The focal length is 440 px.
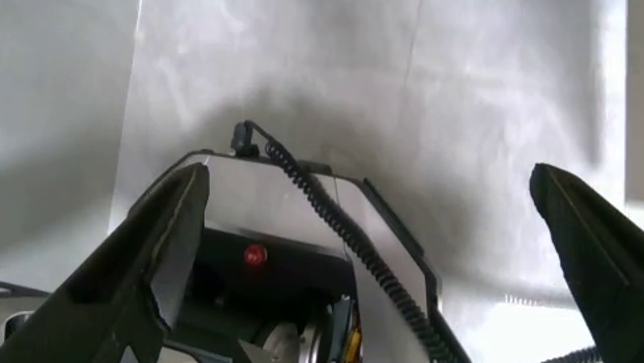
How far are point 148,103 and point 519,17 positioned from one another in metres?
0.701

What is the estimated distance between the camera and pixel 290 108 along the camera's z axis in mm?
796

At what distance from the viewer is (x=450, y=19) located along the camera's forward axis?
2.323ft

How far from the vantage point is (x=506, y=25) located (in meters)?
0.684

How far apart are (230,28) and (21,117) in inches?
14.79

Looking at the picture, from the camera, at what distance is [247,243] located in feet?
2.454

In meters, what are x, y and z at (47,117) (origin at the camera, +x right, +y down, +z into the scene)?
(-0.460, -0.107, 0.750)

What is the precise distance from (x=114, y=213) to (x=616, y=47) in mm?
965

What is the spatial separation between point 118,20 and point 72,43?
0.349ft

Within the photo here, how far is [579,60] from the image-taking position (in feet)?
2.149

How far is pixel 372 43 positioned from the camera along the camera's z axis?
74.9 cm

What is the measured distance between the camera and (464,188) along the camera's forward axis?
0.714m

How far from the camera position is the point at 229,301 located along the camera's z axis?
731mm

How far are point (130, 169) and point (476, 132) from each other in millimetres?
680

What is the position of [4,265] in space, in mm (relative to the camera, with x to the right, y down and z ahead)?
(-529, 140, 746)

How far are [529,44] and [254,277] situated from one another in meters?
0.585

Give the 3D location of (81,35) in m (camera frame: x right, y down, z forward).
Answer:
(-0.414, -0.252, 0.771)

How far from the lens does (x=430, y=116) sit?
72.0 centimetres
